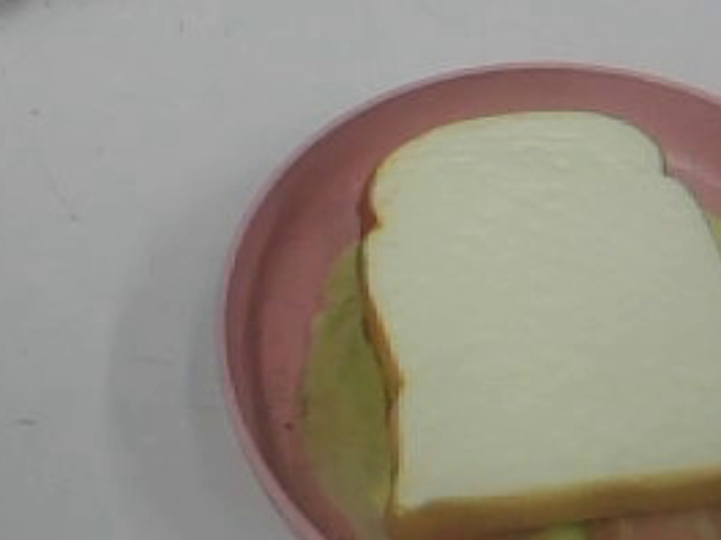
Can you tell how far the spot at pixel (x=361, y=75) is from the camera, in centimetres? 50.8 centimetres, roughly.
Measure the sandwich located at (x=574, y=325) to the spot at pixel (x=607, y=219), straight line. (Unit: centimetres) The distance is about 4.0 centimetres.
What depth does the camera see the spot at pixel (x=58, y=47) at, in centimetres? Looks like 52.0 centimetres.
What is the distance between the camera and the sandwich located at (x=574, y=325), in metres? Somewhere near 0.376 metres.
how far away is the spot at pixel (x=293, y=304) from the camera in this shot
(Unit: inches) Estimated at 17.0 inches.
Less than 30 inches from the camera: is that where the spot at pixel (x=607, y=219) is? yes
